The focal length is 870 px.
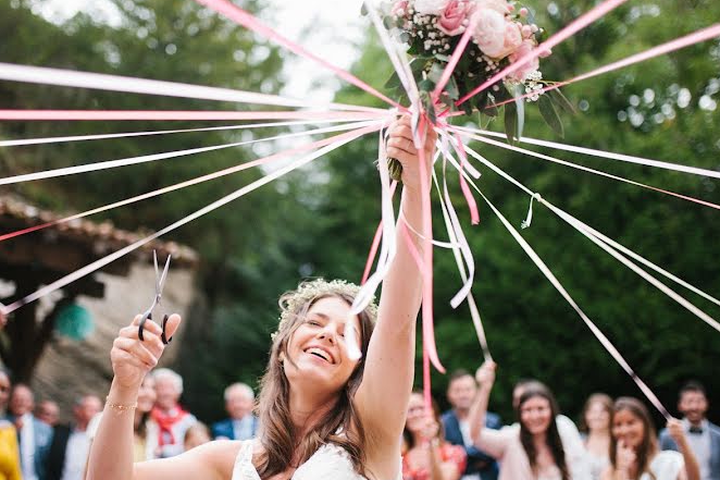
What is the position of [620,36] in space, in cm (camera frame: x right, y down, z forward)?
(421, -330, 1434)

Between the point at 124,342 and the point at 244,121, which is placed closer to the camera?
the point at 124,342

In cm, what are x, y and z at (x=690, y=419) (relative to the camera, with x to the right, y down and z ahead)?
(240, 131, 651)

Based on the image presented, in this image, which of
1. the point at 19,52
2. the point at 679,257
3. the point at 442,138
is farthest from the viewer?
the point at 19,52

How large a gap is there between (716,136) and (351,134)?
10640 millimetres

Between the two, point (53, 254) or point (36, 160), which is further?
point (36, 160)

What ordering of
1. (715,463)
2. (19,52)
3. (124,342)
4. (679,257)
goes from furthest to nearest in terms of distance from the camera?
(19,52)
(679,257)
(715,463)
(124,342)

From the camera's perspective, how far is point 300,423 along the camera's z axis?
2.32m

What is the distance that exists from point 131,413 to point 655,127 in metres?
12.6

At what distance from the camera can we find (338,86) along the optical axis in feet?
58.9

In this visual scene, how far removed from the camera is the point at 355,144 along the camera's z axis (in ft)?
52.8

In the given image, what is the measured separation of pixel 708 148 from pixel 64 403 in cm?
1064

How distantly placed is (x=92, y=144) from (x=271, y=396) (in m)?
13.1

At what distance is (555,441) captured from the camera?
547cm

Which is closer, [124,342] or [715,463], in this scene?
[124,342]

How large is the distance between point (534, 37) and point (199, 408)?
14.2 meters

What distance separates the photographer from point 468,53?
2.13 meters

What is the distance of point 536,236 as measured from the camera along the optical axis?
13.0 m

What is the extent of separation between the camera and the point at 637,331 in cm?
1177

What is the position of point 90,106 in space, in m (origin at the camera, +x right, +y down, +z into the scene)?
(-4.45, -2.21, 14.20)

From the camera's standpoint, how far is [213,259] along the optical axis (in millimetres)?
17033

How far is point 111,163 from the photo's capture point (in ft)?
7.40

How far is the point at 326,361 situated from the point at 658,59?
11397 millimetres
